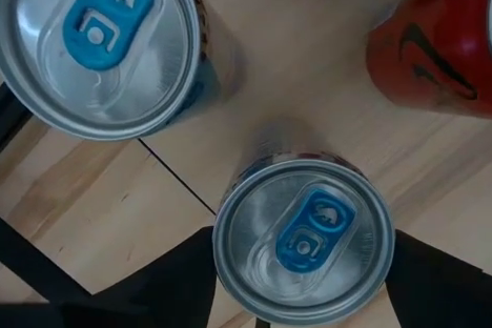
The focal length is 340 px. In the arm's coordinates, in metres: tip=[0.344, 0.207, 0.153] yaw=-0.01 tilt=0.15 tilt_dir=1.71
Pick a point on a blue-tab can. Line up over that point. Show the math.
Blue-tab can: at (303, 246)
Going straight down, the gripper lands at: (309, 248)
Gap right in the picture ≈ -0.003 m
Gap up in the picture ≈ 0.006 m
Picture right, in the arm's axes = (cos(yaw), sin(yaw)) = (cos(-0.01), sin(-0.01)) = (1.000, -0.010)
Picture up, in the arm's axes = (-sin(yaw), cos(yaw)) = (0.010, 1.000)
Move = gap right · picture right + gap up · picture up = -0.003 · (1.000, -0.010) + 0.006 · (0.010, 1.000) = (-0.003, 0.006) m
New position = tip + move = (0.344, 0.207) + (-0.003, 0.006) = (0.341, 0.213) m
Distance to move = √((-0.003)² + 0.006²) = 0.007 m
Lined up before the move (within 0.02 m)? 0.007 < 0.02, so yes
